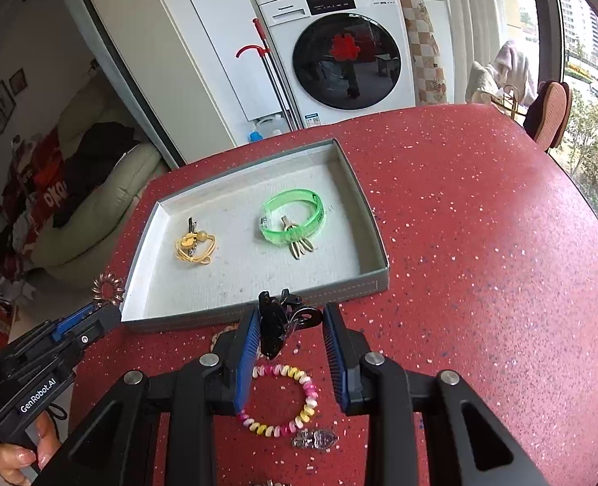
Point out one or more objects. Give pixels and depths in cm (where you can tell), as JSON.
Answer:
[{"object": "metal clip", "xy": [300, 248], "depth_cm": 26.0}, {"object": "pink-and-yellow bead bracelet", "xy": [284, 399]}, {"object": "red speckled tabletop", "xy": [483, 221], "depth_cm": 22.0}]

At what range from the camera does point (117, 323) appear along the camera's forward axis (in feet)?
0.498

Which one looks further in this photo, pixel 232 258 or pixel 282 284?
pixel 232 258

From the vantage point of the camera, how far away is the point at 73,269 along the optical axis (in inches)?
37.04

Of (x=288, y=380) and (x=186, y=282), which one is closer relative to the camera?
(x=288, y=380)

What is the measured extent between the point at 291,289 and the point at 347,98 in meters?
1.140

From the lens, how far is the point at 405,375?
6.4 centimetres

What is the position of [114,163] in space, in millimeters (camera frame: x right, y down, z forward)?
(-843, -373, 917)

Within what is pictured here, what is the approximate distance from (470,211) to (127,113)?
4.979ft

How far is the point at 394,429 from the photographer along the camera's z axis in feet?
0.148

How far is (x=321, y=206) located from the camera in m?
0.268

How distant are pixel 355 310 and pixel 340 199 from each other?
0.134 meters

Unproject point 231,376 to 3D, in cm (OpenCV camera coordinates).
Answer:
(-2.0, 3.9, 6.6)

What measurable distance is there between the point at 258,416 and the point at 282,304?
0.128 m

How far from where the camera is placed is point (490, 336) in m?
0.155

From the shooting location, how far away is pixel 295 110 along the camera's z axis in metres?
1.095

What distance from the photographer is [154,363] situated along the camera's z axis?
0.225 metres

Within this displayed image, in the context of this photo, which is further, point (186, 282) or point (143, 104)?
point (143, 104)
